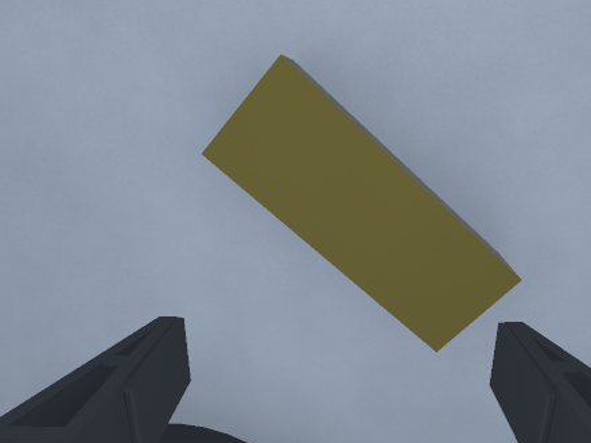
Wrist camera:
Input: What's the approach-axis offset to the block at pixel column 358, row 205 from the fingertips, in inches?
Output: 1.3 in.
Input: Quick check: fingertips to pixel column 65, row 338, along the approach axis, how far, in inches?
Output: 2.2 in.
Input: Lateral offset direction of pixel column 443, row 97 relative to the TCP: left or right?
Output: Right.
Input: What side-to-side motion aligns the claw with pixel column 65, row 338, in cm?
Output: 10.0 cm to the left.
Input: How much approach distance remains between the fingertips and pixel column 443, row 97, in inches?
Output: 2.0 in.
